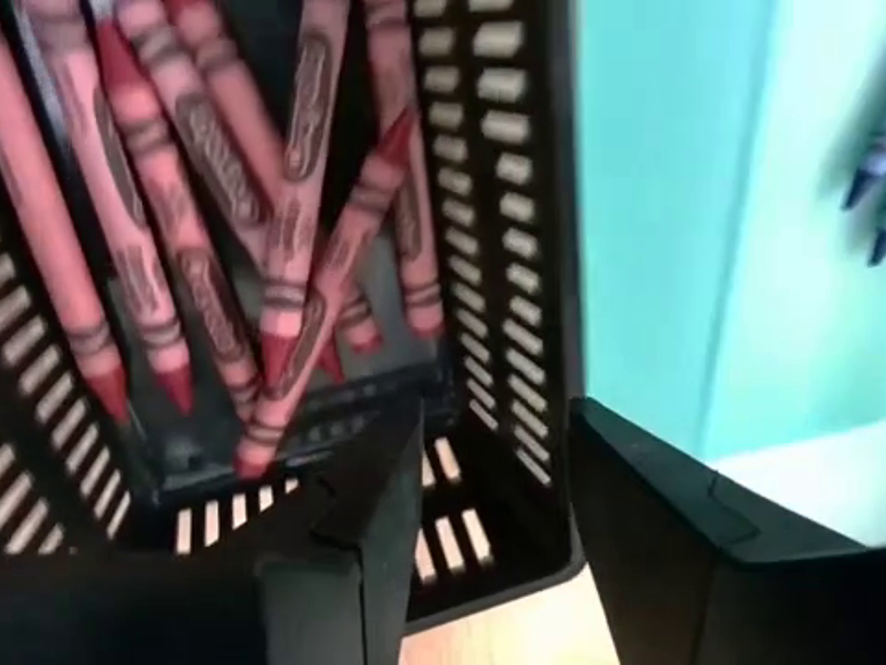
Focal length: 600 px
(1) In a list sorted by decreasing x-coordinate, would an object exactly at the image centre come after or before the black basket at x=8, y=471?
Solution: Before
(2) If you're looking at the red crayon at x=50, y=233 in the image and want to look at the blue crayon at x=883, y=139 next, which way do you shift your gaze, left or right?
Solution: Right
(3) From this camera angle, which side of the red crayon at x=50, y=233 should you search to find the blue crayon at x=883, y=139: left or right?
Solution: Right
